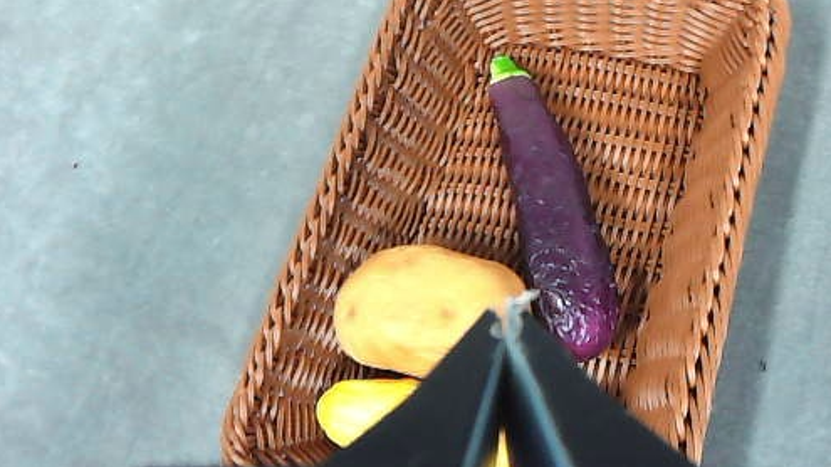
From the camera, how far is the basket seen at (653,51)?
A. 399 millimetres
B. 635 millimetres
A. 399 millimetres
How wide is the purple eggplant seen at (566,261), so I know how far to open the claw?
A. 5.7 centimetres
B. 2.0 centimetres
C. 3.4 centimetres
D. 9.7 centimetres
C. 3.4 centimetres
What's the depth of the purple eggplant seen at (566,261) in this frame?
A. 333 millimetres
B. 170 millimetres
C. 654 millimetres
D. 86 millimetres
A. 333 millimetres
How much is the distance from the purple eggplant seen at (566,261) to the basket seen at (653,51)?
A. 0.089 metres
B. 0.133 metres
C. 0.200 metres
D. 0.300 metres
B. 0.133 metres
